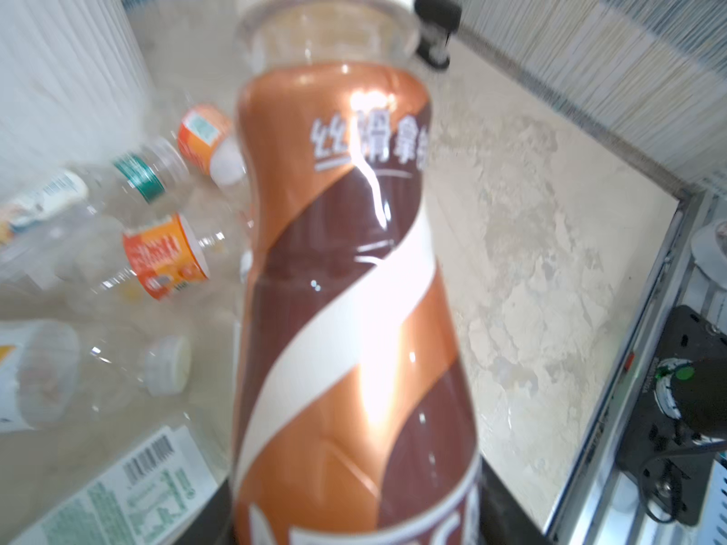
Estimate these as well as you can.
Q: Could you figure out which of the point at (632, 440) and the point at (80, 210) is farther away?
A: The point at (632, 440).
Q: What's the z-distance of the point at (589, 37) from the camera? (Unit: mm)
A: 415 millimeters.
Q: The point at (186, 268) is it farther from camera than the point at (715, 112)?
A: No.
